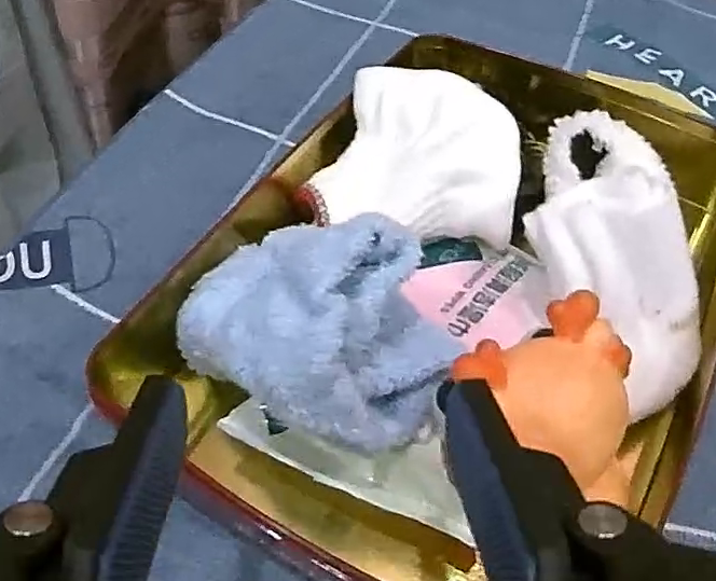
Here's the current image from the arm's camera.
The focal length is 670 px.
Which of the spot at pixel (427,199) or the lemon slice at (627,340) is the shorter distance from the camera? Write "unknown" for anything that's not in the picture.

unknown

Does the camera see the spot at pixel (19,578) at a greater distance than the spot at pixel (263,102)? Reply YES or NO.

NO

Order the white fuzzy slipper sock at (623,247) and the spot at pixel (155,85) by distance to the camera: which is closest? Write "unknown" for anything that's not in the picture.

The white fuzzy slipper sock at (623,247)

Check: the spot at pixel (455,314) nearer than 10cm to camera? Reply YES or NO.

NO

